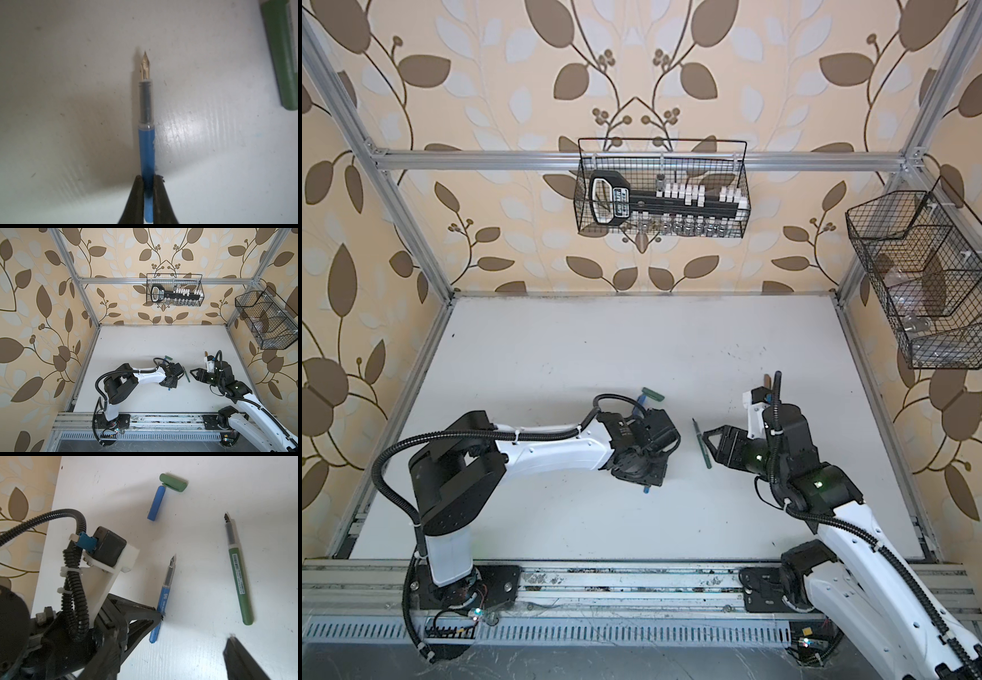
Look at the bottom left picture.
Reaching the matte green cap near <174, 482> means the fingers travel 1 centimetre right, 4 centimetres up and 24 centimetres forward.
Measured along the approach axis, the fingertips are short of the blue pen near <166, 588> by 15 centimetres.
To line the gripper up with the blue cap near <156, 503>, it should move 2 centimetres left and 1 centimetre up.
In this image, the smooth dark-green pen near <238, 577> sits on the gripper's right.
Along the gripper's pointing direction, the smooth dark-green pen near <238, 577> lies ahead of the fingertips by 11 centimetres.
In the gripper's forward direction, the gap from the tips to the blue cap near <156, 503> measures 25 centimetres.
